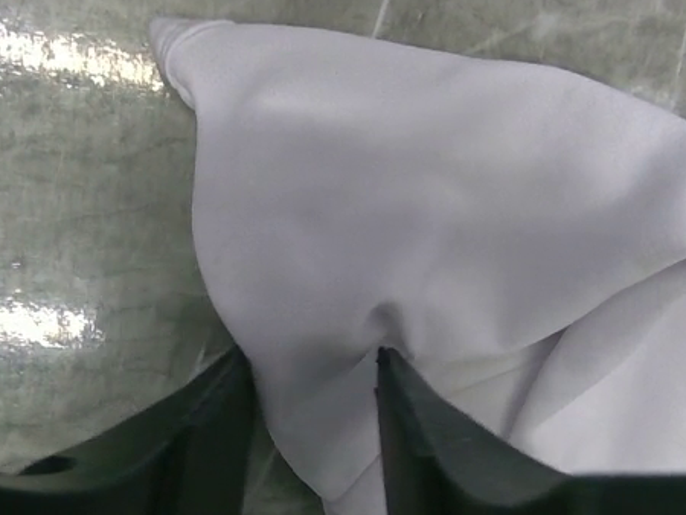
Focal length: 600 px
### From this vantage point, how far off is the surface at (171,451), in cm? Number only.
8

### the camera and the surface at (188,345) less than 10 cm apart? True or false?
False

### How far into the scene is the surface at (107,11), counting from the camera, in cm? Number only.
13

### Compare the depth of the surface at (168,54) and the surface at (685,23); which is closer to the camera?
surface at (168,54)

